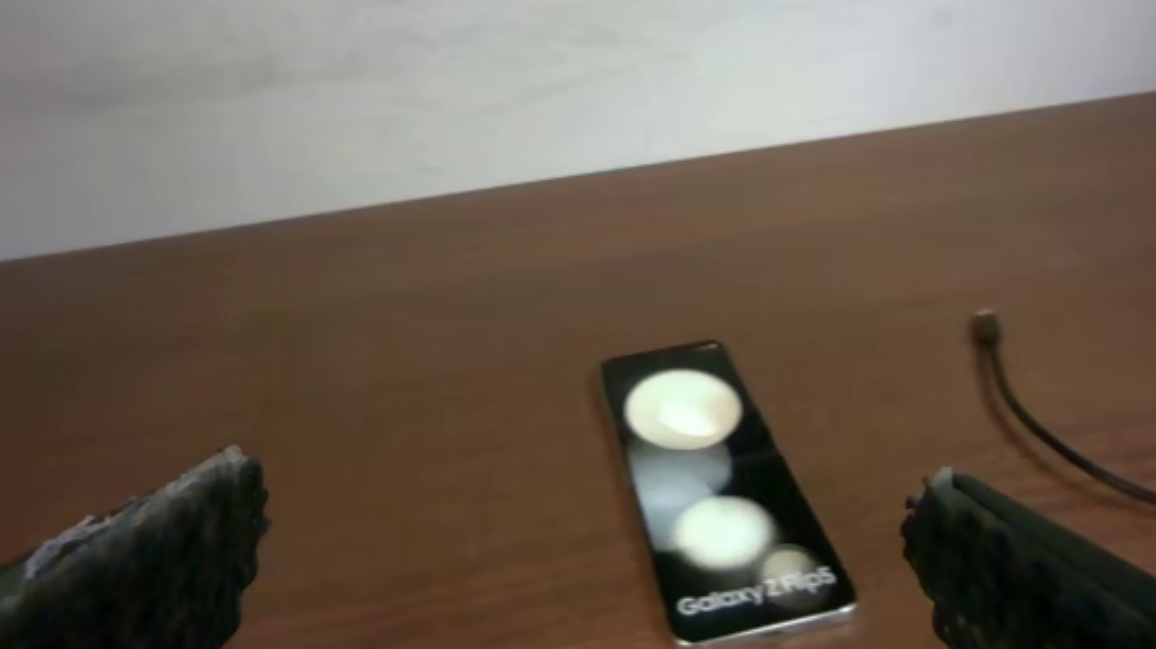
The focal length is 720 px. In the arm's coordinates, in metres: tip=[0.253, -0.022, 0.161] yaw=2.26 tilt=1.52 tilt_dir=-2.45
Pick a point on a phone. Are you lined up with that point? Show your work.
Phone: pixel (749, 571)
Spot straight below the gripper: below the picture
Gap right in the picture ≈ 0.038 m
Gap up in the picture ≈ 0.112 m
Picture right, in the arm's axes = (cos(yaw), sin(yaw)) = (cos(2.26), sin(2.26)) = (-0.636, 0.772)
Picture up, in the arm's axes = (-sin(yaw), cos(yaw)) = (-0.772, -0.636)
Move = gap right × picture right + gap up × picture up = 0.038 × (-0.636, 0.772) + 0.112 × (-0.772, -0.636) = (-0.111, -0.042) m
Goal = tip + move = (0.253, -0.022) + (-0.111, -0.042) = (0.142, -0.064) m
Distance to move = √((-0.111)² + (-0.042)²) = 0.119 m
Lined up (within 0.02 m)? 0.119 ≥ 0.02, so no
